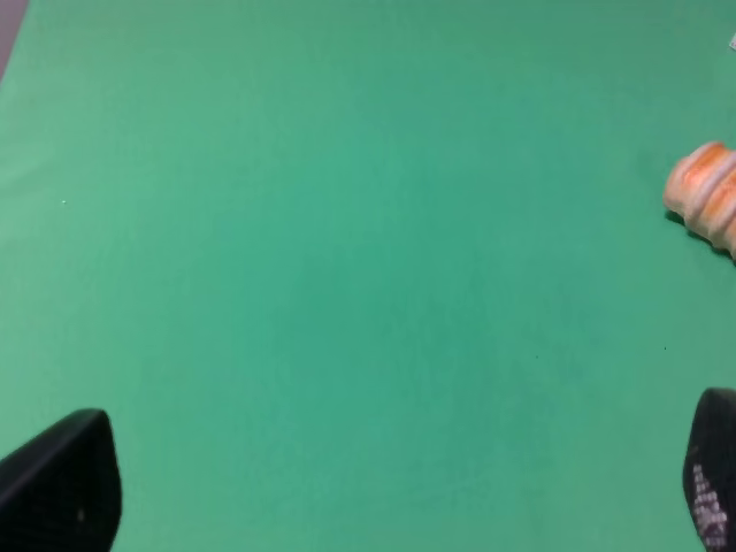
Operator: How much more remote from the camera is the point at (73, 90) than the point at (266, 420)? Give it in inches.
Robot: around 4.8 inches
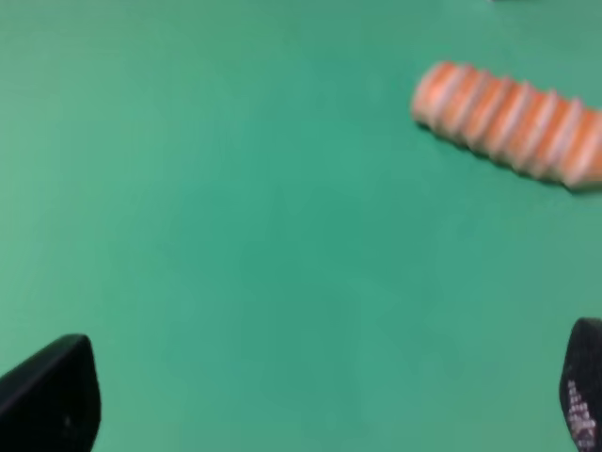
Operator: How much more remote from the camera is the point at (250, 105) than the point at (281, 363)? Give it in inches.
Robot: around 3.7 inches
